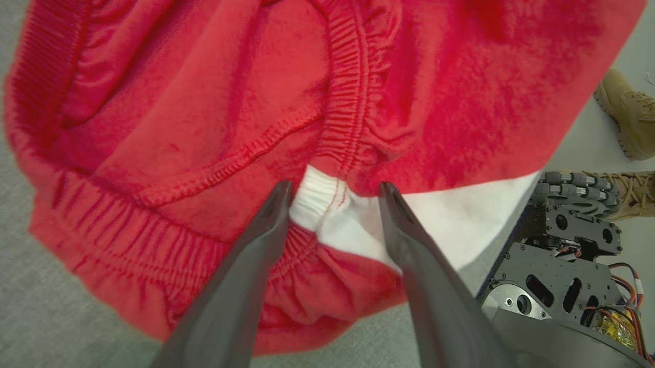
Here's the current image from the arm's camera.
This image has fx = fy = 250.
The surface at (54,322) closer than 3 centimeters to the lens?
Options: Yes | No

No

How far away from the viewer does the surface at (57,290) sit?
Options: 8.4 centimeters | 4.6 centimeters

8.4 centimeters

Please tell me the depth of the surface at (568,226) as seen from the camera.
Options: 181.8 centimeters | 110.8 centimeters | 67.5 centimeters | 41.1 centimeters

41.1 centimeters

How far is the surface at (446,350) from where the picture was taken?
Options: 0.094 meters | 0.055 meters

0.055 meters

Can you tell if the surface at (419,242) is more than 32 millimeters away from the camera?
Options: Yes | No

Yes

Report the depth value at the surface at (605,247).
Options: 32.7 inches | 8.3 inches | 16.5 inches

16.5 inches

